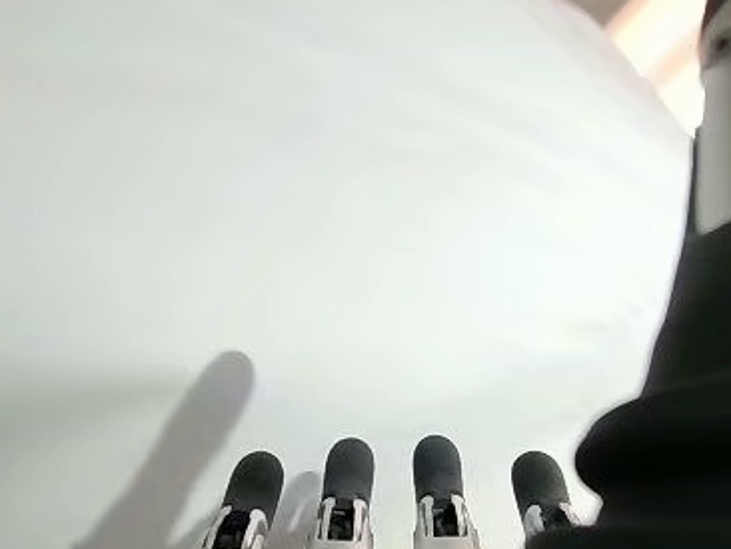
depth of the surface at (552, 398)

29.5 cm

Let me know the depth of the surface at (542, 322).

32.6 cm

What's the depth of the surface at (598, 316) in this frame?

36.1 cm

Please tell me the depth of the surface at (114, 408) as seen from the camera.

19.5 cm

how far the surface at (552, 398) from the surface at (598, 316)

8.8 cm

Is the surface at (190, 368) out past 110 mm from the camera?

Yes

